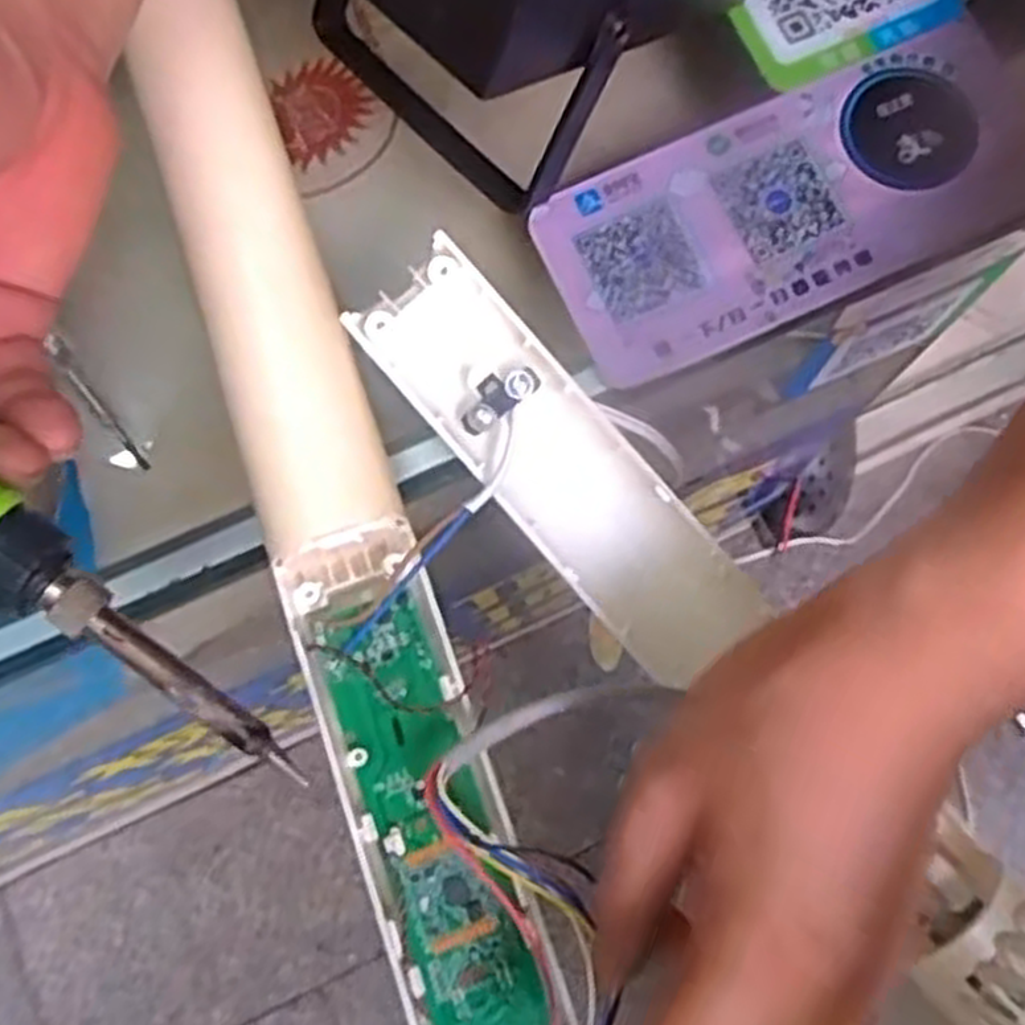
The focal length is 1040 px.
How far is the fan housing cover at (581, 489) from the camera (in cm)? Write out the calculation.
Edges: (404, 291), (720, 657)
Physical size ≈ 16.6 cm
Size in the image = sqrt((720 - 404)^2 + (657 - 291)^2) = 484 px
Distance from the camera = focal length * physical size / size in the image = 1040 * 16.6 / 484 = 35.7 cm
